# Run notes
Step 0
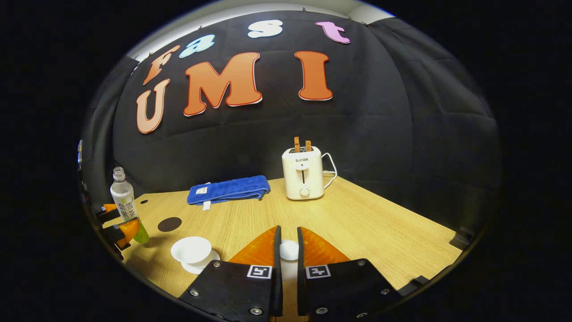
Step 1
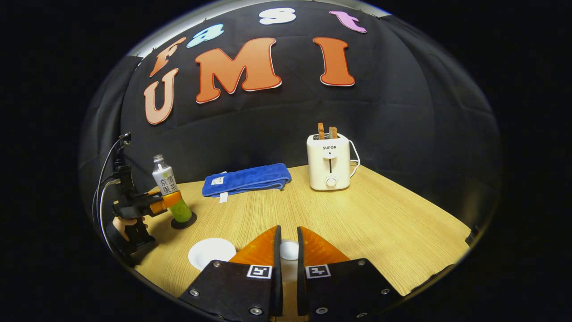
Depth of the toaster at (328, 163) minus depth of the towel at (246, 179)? About -16.9 cm
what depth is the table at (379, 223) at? About 22.4 cm
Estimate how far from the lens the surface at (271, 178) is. About 54.7 cm
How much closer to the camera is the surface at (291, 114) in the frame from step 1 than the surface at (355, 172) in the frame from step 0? 17.1 cm
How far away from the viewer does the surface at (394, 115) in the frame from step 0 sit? About 50.9 cm
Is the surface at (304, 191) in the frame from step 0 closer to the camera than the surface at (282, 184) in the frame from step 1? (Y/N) Y
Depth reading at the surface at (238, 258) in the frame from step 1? About 8.1 cm
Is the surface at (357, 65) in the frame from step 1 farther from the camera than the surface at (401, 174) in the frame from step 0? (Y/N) N
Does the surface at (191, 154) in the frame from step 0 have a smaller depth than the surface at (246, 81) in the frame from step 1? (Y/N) N
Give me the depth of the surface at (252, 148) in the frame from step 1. About 63.0 cm
